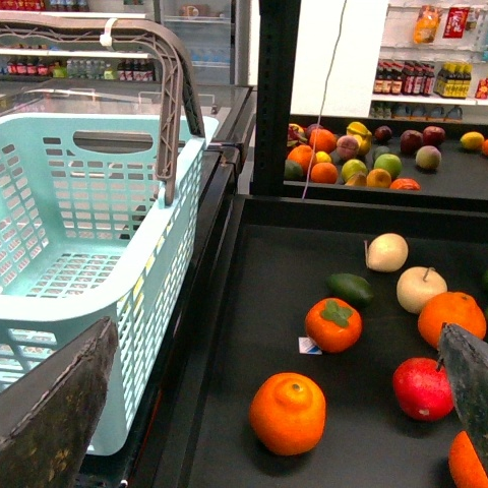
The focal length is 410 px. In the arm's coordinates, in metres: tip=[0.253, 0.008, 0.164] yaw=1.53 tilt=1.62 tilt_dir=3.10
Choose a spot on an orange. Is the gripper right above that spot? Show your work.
Orange: at (288, 413)
Going straight down, the gripper lands: below the picture
Gap right in the picture ≈ 0.055 m
Gap up in the picture ≈ 0.238 m
Picture right, in the arm's axes = (cos(yaw), sin(yaw)) = (cos(1.53), sin(1.53)) = (0.041, 0.999)
Picture up, in the arm's axes = (-sin(yaw), cos(yaw)) = (-0.999, 0.041)
Move = gap right × picture right + gap up × picture up = 0.055 × (0.041, 0.999) + 0.238 × (-0.999, 0.041) = (-0.236, 0.065) m
New position = tip + move = (0.253, 0.008) + (-0.236, 0.065) = (0.017, 0.073) m
Length of the move = √((-0.236)² + 0.065²) = 0.245 m
Lined up (within 0.02 m)? 0.245 ≥ 0.02, so no
